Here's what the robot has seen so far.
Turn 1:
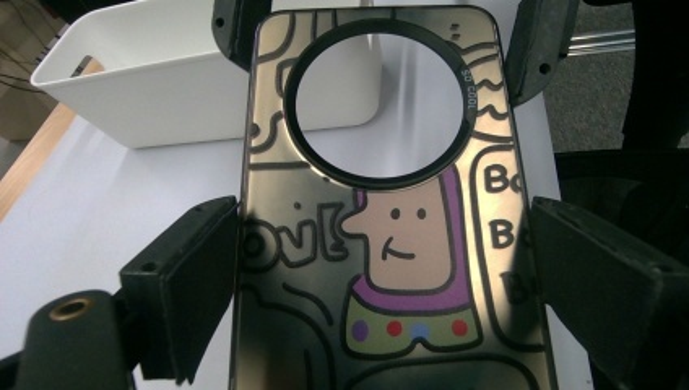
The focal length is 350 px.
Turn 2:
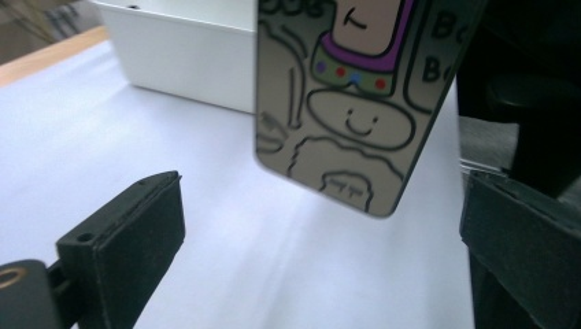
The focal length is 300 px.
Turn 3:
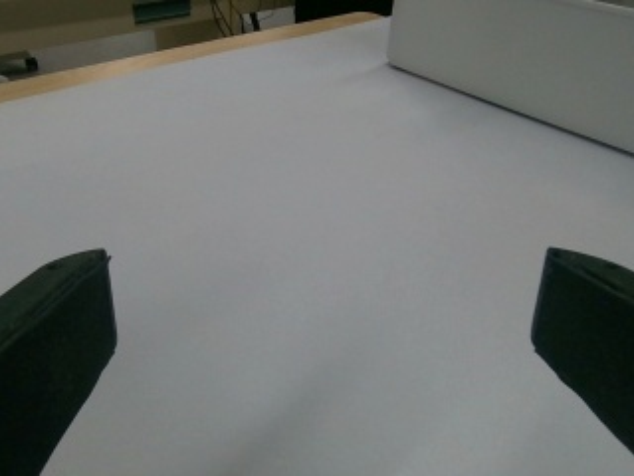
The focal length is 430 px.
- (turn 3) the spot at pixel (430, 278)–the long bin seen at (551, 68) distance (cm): 24
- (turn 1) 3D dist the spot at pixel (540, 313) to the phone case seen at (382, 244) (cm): 4
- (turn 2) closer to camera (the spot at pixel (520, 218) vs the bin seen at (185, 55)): spot at pixel (520, 218)
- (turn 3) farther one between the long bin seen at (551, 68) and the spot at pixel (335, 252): long bin seen at (551, 68)
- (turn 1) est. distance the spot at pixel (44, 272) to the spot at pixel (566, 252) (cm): 39
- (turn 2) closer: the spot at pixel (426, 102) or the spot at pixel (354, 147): spot at pixel (426, 102)
